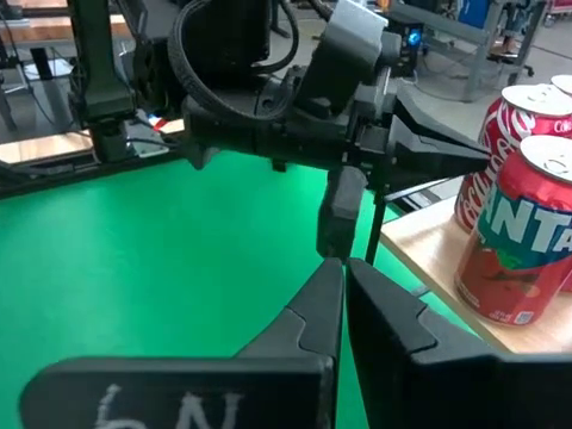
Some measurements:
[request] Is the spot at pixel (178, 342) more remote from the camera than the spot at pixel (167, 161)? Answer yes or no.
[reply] no
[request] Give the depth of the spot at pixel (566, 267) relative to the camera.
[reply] 22.0 centimeters
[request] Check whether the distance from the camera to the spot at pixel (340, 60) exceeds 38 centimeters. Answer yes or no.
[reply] no
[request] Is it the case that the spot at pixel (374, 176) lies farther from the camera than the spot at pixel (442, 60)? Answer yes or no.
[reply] no
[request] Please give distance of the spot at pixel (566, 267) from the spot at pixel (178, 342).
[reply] 35.8 centimeters
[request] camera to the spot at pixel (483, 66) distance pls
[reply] 299.0 centimeters
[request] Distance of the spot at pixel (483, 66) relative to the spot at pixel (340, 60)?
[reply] 337.9 centimeters
